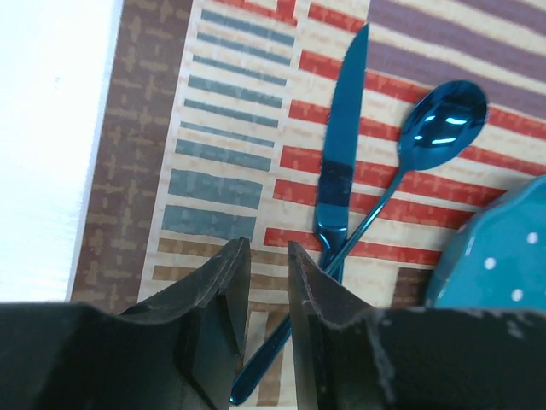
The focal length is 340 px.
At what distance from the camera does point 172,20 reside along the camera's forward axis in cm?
15.6

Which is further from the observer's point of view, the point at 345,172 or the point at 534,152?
the point at 534,152

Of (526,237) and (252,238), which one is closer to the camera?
(252,238)

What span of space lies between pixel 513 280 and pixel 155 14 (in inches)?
10.14

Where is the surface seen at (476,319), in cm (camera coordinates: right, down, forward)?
(2.1, 1.0, 3.3)

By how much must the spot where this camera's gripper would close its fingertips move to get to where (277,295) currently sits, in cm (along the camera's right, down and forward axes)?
(1.1, 2.8, 3.4)

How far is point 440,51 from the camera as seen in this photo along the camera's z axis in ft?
0.623

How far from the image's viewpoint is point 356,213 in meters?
0.189

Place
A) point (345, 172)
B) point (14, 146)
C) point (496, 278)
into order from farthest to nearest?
point (496, 278) > point (345, 172) > point (14, 146)

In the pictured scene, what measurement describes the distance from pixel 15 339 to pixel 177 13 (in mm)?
164

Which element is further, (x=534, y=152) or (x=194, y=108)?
(x=534, y=152)

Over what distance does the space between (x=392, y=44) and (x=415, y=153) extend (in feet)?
0.204

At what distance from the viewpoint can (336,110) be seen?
7.05 inches

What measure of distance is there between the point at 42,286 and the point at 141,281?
4.3cm

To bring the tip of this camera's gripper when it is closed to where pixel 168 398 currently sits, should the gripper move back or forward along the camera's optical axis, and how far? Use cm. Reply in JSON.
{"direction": "back", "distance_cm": 9.0}

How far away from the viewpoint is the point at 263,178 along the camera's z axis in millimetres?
175

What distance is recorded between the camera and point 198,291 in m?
0.089

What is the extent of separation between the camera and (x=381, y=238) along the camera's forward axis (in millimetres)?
194

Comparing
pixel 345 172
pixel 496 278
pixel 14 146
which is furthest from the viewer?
pixel 496 278

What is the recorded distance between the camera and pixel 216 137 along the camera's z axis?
0.548 ft

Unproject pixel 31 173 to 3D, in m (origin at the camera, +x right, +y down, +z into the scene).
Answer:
(-0.105, -0.019, 0.150)

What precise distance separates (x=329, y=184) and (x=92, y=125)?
0.393ft

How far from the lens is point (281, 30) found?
0.168 meters

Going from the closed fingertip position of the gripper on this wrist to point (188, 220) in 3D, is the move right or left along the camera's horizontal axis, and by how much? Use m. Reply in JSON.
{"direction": "left", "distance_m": 0.035}

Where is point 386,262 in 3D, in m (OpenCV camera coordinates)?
(0.071, 0.028, 0.196)

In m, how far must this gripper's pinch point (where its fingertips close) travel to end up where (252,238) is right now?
0.028

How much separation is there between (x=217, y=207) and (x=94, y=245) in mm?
60
